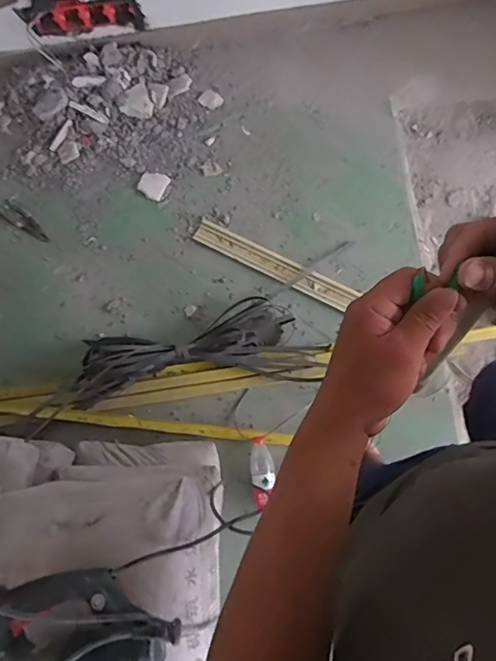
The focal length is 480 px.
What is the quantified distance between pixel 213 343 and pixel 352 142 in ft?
2.584

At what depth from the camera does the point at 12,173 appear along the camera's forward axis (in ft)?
5.146

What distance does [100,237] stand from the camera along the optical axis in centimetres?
151.8

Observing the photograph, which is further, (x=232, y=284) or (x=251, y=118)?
(x=251, y=118)

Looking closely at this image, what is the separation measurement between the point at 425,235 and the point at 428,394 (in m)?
0.490

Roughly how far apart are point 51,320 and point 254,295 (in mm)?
620

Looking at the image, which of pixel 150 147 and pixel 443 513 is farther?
pixel 150 147

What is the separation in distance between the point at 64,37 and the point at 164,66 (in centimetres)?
32.9

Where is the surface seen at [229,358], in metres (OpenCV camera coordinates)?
(-0.051, 0.079, 1.363)

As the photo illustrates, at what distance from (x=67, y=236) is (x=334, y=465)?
1.388m

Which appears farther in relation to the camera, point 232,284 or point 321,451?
point 232,284

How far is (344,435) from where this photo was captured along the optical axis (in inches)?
13.31

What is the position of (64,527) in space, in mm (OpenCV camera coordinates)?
(-315, 338, 861)

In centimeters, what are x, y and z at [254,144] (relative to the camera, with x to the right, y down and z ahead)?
(2.1, -60.2, 151.7)

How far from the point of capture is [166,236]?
59.33 inches

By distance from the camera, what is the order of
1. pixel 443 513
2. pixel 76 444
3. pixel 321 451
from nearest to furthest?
pixel 321 451, pixel 443 513, pixel 76 444

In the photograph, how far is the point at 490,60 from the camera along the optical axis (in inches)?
61.64

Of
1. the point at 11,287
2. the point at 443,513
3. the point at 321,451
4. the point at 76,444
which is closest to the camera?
the point at 321,451

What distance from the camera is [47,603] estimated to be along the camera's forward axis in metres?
0.745

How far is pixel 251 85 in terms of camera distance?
1.617m

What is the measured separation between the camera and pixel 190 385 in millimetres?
1407

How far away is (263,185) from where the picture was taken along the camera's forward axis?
1.495 m

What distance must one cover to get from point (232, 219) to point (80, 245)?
1.588ft
